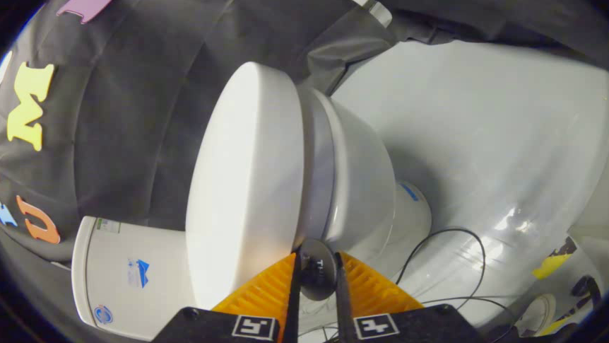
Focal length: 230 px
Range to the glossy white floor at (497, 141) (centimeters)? approx. 33.2 centimeters
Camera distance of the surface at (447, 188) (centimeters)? approx. 41.6 centimeters
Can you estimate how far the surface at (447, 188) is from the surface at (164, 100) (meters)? approx. 0.983 meters
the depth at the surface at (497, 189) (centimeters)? approx. 31.1 centimeters
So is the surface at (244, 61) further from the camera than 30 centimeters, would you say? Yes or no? yes
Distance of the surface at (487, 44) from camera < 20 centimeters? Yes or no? no
